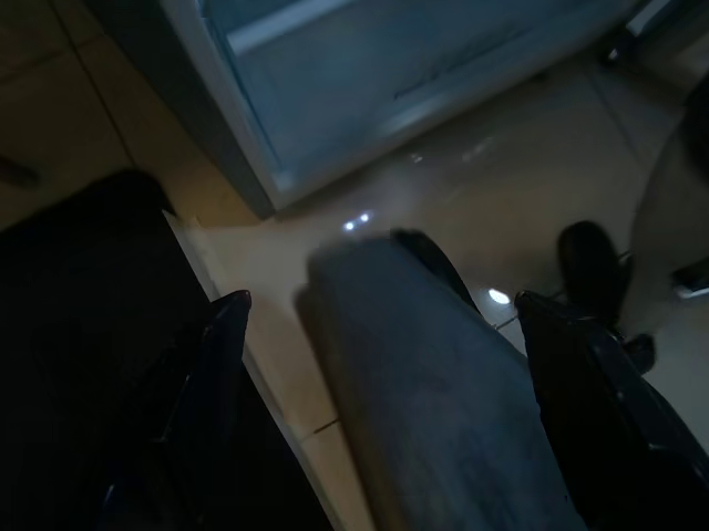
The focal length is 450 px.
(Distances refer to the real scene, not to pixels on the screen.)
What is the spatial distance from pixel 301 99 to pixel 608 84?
0.47 metres

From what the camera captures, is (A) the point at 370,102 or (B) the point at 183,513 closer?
(B) the point at 183,513

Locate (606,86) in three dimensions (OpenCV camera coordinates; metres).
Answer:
(0.346, -0.247, 0.603)

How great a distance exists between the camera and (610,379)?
0.235 ft

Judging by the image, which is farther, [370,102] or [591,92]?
[591,92]

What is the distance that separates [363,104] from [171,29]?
271 millimetres

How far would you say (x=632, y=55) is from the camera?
1.828ft

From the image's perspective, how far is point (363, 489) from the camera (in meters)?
0.53

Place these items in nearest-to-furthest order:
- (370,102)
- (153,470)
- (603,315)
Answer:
(153,470)
(370,102)
(603,315)

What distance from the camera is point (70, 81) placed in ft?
1.94

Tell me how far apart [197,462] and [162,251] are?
0.52m

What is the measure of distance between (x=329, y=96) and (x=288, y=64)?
0.08 metres

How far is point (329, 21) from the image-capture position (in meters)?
0.29

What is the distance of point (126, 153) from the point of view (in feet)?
1.87

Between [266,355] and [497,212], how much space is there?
1.152ft

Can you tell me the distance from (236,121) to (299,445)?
0.40 metres

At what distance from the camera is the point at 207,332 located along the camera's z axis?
0.08 m

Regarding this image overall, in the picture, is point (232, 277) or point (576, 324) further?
point (232, 277)

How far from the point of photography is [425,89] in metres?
0.48

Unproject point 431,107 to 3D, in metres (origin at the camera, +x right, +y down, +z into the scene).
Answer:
(0.087, -0.181, 0.504)

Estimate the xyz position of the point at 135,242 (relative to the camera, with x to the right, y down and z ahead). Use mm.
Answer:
(-272, -29, 548)

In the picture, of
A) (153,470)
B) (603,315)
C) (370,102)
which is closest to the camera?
(153,470)

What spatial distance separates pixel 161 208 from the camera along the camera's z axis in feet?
1.83
